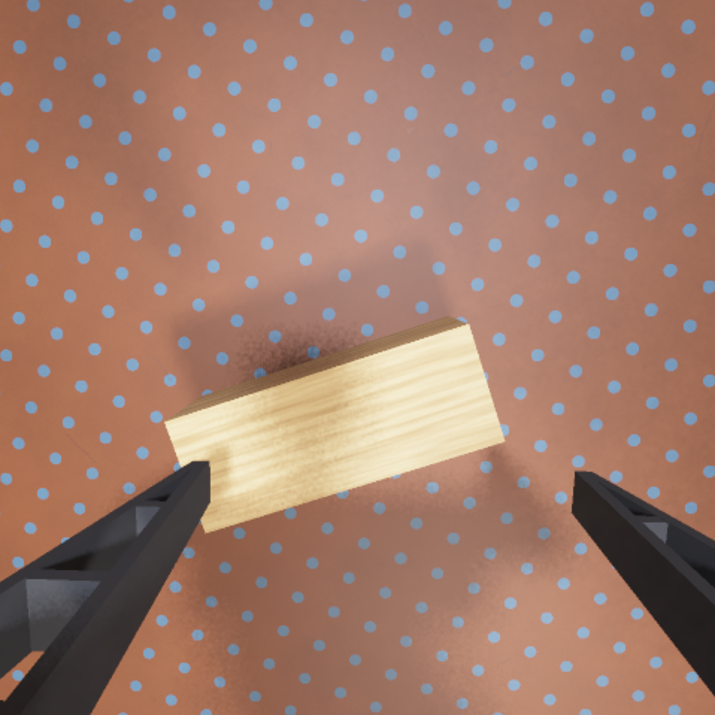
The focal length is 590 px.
Input: Checking: how far is the block at (339, 421) from my camera right now? Tell me briefly.
Output: In camera coordinates, the block at (339, 421) has a depth of 207 mm.
Input: Checking: how far is the spot at pixel (451, 685) from my camera right now? Tell me briefly.
Output: In camera coordinates, the spot at pixel (451, 685) has a depth of 271 mm.
Input: Checking: how far is the spot at pixel (60, 18) from my camera right now? Tell me briefly.
Output: In camera coordinates, the spot at pixel (60, 18) has a depth of 233 mm.
Input: Checking: how far is the spot at pixel (632, 438) from my camera right now? Tell me briefly.
Output: In camera coordinates, the spot at pixel (632, 438) has a depth of 255 mm.
Input: Checking: how far is the spot at pixel (599, 300) from my camera right now? Tell me briefly.
Output: In camera coordinates, the spot at pixel (599, 300) has a depth of 247 mm.
